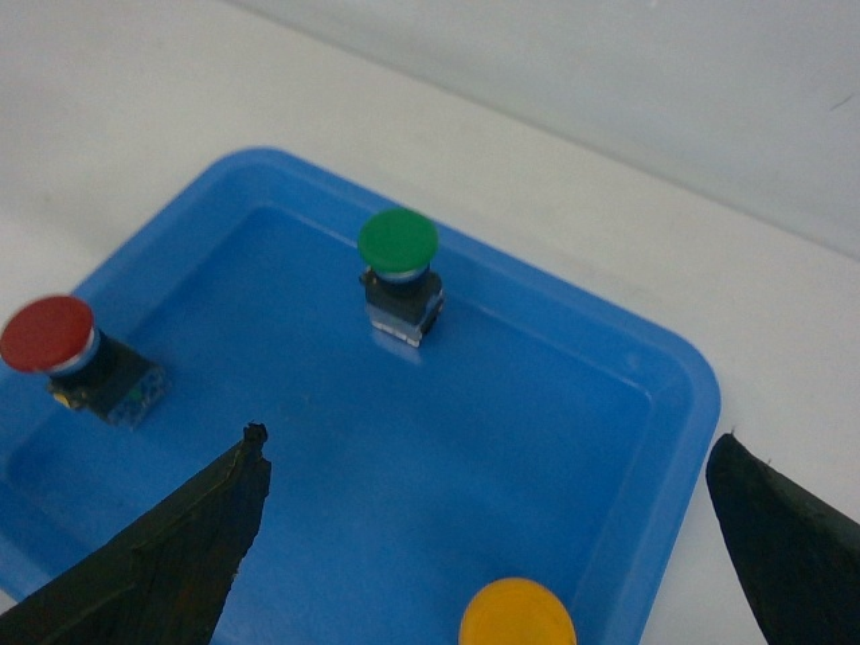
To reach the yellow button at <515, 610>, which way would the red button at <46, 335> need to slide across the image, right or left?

Right.

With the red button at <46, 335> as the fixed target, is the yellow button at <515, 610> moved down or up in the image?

Up.

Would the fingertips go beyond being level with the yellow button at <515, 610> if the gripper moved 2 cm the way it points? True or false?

False.

